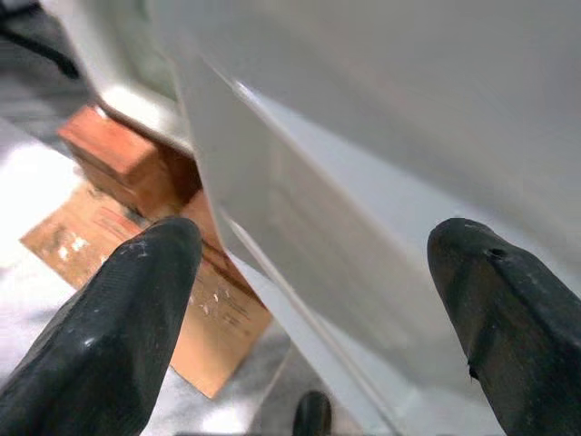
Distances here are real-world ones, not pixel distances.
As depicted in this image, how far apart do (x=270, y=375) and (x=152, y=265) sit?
73.8 centimetres

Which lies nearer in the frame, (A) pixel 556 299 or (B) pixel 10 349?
(A) pixel 556 299

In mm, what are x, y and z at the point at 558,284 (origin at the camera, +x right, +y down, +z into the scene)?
(47, 12, 65)

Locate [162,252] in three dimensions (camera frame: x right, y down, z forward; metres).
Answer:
(-0.027, 0.007, 0.075)

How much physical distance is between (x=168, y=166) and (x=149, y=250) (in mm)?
816

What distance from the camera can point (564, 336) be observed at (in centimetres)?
5.7

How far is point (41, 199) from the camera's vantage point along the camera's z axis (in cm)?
92.0

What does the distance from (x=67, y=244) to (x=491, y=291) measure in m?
0.972

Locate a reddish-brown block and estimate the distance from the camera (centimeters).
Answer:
(126,154), 75.5 centimeters

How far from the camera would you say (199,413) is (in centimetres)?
70.4

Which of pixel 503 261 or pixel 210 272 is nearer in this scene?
pixel 503 261

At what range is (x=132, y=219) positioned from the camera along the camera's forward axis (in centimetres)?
89.5

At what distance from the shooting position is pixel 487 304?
0.240ft

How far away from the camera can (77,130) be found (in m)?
0.780

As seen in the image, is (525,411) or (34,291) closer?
(525,411)

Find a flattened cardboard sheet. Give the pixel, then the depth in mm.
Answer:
(216, 335), 767 mm

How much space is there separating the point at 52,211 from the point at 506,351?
1.051 m

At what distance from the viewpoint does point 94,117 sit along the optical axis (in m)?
0.796

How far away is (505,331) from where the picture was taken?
2.70 inches
